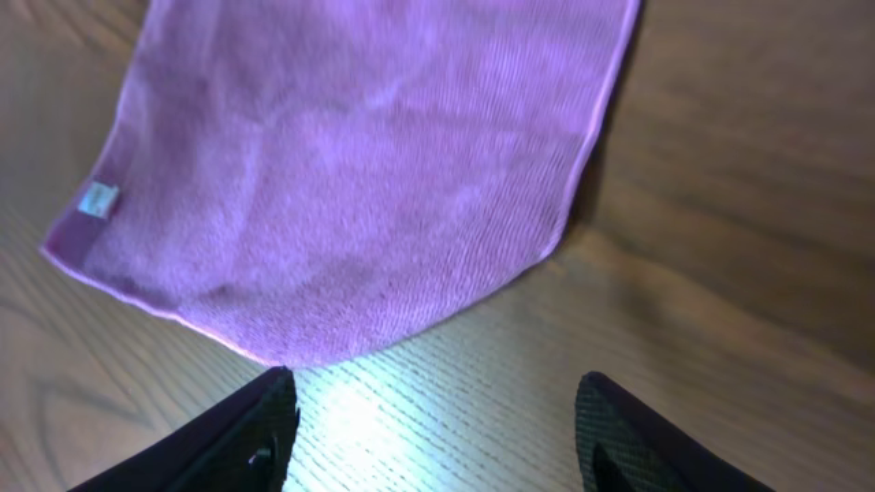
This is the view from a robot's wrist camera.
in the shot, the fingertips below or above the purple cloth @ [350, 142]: below
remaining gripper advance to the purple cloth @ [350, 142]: 6 inches
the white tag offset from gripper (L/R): 9 inches left
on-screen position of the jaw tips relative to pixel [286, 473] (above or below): above
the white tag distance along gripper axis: 8 inches
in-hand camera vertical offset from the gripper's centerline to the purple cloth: 1 inch up
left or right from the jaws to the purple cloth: left
